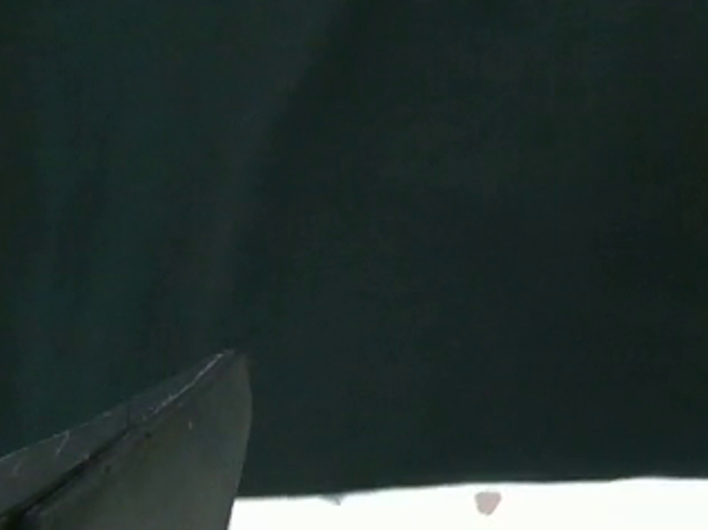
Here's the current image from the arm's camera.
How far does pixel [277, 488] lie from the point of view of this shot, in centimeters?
29.9
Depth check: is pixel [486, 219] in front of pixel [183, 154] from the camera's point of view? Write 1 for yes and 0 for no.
1
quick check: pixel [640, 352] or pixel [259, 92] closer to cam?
pixel [640, 352]
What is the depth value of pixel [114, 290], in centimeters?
32.5
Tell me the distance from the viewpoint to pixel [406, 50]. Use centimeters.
25.9
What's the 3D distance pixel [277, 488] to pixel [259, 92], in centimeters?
12.9
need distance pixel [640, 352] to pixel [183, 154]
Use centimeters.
16.0
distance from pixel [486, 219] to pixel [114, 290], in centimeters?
14.0
